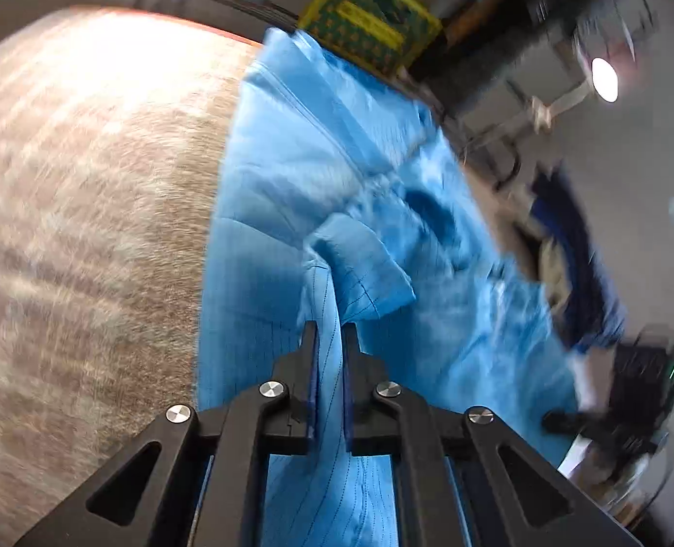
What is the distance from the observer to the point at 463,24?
597mm

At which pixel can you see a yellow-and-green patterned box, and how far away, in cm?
(370, 26), 60.9 cm

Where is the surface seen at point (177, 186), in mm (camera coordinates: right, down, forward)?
(-90, -48, 146)

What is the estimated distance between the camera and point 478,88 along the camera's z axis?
0.639 meters

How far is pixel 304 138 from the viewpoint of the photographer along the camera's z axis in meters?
0.196

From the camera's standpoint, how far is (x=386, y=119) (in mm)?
297

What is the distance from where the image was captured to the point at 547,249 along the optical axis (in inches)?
16.36

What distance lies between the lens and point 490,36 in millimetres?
559

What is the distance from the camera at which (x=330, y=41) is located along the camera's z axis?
65.3 centimetres

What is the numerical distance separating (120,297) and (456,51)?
38.14 inches

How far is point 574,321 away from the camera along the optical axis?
1.180 ft

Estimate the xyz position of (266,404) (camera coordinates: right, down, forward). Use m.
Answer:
(-0.019, 0.036, 0.074)

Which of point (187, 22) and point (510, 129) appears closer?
point (187, 22)

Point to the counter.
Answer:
(64, 201)

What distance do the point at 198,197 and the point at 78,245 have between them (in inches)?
2.88

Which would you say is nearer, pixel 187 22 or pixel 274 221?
pixel 274 221

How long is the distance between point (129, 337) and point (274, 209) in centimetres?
10.0

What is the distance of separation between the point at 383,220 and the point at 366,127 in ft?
0.417

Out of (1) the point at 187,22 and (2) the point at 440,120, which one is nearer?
(1) the point at 187,22
